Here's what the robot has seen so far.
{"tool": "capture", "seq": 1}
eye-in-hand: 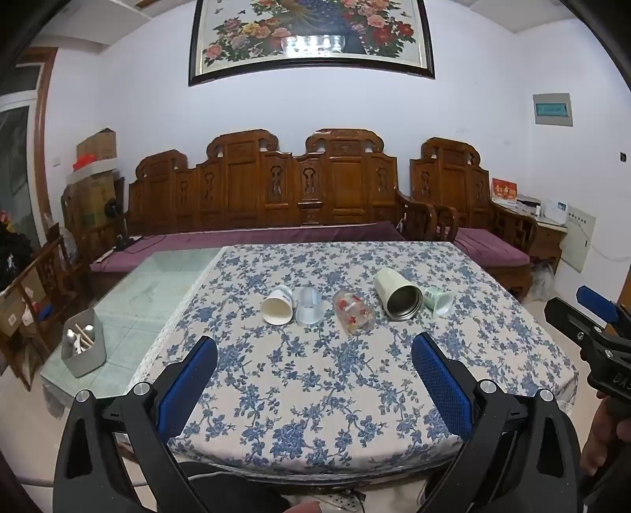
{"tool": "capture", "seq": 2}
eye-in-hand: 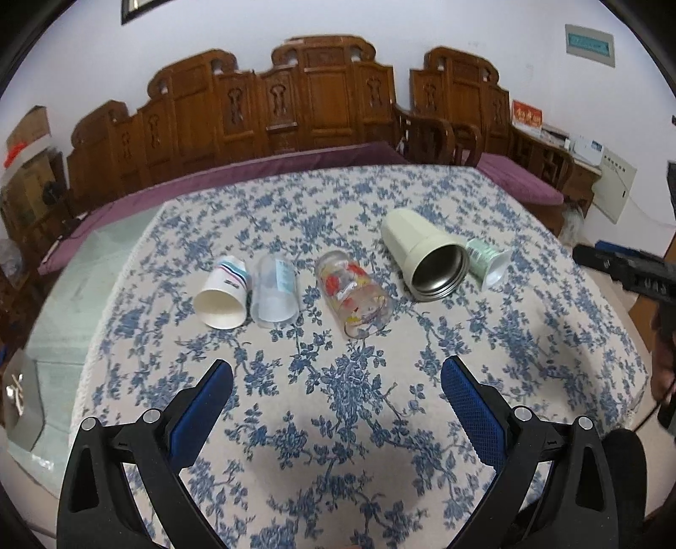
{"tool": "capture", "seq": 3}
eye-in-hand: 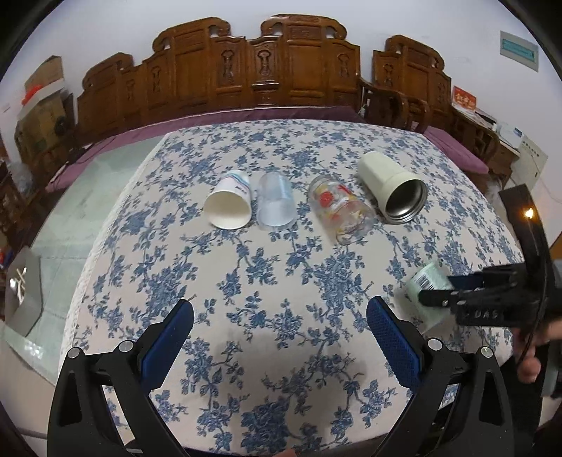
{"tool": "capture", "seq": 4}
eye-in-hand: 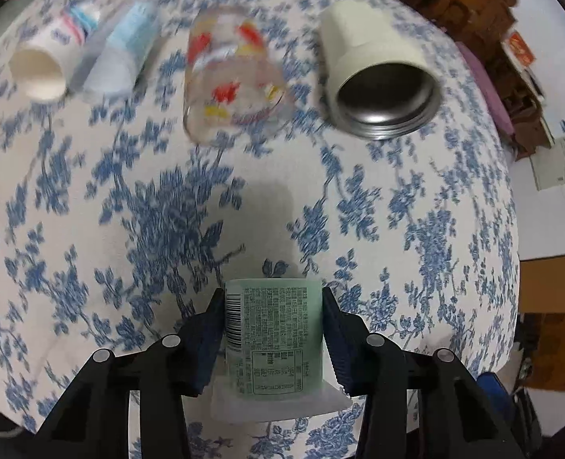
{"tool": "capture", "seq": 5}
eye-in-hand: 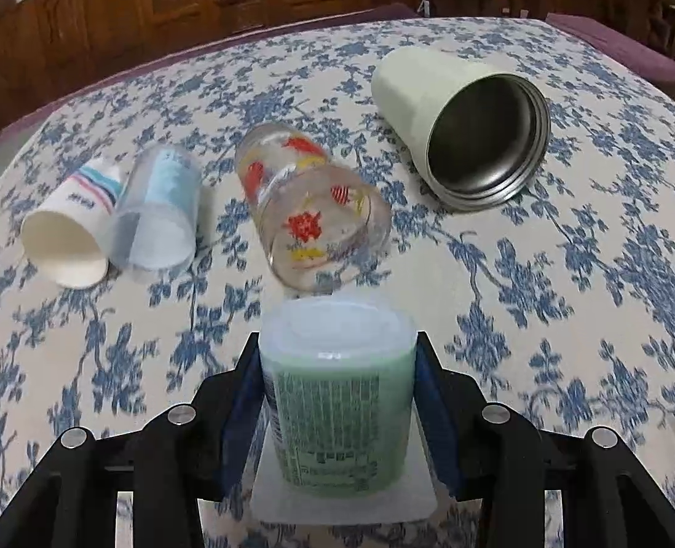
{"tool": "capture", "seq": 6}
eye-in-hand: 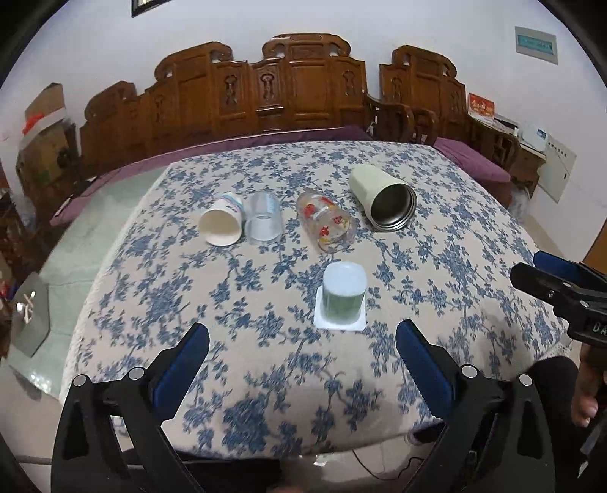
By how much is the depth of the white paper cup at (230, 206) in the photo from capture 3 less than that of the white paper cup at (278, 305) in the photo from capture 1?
21.2cm.
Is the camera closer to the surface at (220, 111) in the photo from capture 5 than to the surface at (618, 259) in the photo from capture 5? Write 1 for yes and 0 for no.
0
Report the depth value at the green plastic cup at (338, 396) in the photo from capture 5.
~9.7cm.
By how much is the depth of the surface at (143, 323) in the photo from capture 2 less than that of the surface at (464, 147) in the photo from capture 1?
107.1cm.
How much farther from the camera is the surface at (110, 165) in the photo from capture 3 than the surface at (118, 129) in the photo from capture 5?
13.5cm.
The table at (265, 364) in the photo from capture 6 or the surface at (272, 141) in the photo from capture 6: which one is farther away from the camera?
The surface at (272, 141) in the photo from capture 6.
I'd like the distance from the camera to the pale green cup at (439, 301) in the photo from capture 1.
~52.8cm.
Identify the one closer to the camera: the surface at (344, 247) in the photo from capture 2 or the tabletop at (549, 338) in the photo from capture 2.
The tabletop at (549, 338) in the photo from capture 2.
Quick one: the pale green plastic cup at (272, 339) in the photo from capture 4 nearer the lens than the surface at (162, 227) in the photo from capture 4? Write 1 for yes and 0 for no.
1
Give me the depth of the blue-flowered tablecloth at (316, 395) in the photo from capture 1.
~36.0cm.
